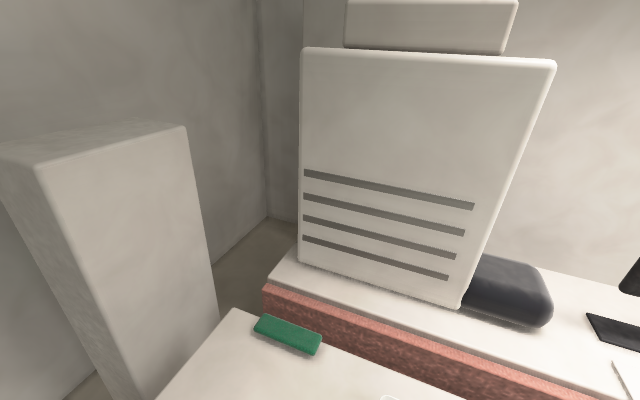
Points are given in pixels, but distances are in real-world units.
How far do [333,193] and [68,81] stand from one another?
4.692 feet

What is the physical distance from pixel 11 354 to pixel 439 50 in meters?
2.44

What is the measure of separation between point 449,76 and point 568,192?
6.811ft

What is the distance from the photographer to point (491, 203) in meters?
1.11

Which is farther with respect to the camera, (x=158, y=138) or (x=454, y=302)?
(x=454, y=302)

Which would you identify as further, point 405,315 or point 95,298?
point 405,315

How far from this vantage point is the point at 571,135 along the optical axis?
6.938 feet

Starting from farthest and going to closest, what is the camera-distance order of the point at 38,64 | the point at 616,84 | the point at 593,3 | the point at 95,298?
the point at 616,84
the point at 593,3
the point at 38,64
the point at 95,298

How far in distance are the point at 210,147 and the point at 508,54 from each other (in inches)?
95.87

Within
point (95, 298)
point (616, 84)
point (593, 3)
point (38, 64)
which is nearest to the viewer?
point (95, 298)

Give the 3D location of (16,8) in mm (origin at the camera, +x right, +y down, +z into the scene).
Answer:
(-1273, -803, 1172)

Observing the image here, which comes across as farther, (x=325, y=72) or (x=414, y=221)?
(x=414, y=221)

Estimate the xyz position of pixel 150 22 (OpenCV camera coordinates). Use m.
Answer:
(-1.033, -1.082, 1.703)

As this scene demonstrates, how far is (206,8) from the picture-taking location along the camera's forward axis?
81.19 inches

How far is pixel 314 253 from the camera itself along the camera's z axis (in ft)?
5.17

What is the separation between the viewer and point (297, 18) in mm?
2481

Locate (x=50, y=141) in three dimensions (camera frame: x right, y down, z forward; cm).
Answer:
(-98.7, -21.4, 102.3)

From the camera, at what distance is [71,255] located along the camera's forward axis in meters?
1.00

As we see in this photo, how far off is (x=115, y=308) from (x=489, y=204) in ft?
5.25

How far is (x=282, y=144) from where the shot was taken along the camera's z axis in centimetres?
309.2

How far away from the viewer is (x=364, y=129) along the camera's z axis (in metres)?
1.17

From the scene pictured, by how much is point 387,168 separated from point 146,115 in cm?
159.1

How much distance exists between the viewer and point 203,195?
8.065 feet
